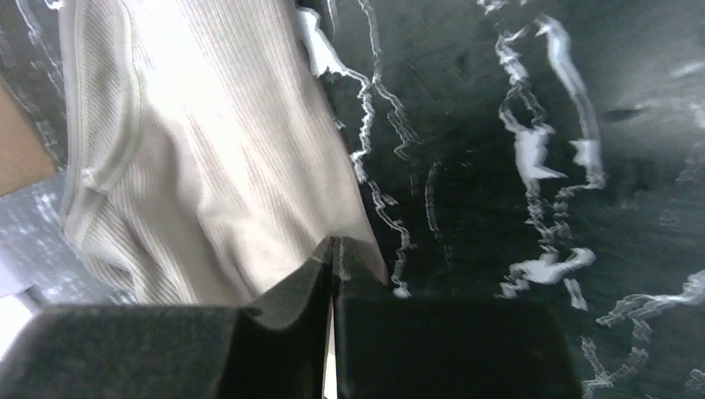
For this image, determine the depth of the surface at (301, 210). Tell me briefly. Roughly 148 mm.
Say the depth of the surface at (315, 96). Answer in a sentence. Its depth is about 123 mm.
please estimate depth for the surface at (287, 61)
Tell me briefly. Close to 120 mm.
